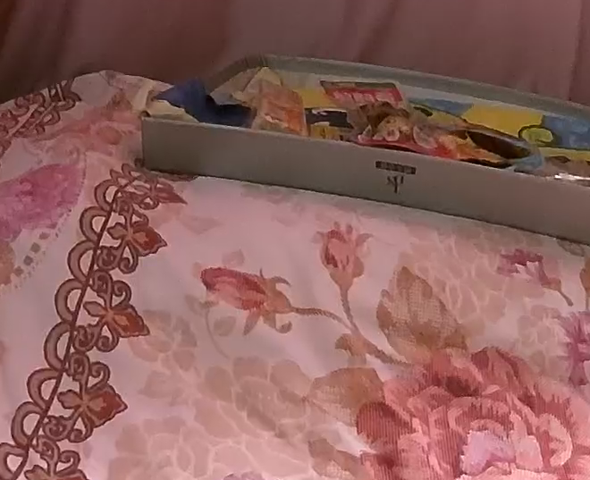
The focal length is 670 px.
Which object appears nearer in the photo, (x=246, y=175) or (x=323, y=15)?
(x=246, y=175)

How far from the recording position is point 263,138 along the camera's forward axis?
0.398 metres

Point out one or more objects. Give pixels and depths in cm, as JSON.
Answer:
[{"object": "floral sheet", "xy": [198, 382], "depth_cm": 29.4}, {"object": "shallow grey box", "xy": [403, 176], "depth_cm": 38.3}]

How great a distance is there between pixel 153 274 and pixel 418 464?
0.158 meters

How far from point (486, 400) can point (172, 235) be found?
180 mm

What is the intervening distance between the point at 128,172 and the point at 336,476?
23.6cm

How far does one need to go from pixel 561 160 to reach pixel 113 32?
435 millimetres

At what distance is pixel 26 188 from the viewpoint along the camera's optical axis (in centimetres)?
36.2

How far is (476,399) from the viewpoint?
302 mm

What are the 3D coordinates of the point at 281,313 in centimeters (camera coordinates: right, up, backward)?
(-0.7, -3.5, -31.9)

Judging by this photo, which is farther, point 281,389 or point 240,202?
point 240,202

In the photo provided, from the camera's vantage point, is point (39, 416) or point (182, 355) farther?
point (182, 355)

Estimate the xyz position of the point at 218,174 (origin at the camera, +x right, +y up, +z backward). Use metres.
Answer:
(-0.048, 0.042, -0.418)

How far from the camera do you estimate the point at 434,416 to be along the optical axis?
29.1 centimetres

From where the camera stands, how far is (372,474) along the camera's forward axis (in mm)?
255

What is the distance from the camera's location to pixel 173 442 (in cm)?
25.7

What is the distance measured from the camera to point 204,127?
40.8 cm

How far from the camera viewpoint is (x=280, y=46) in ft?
2.307
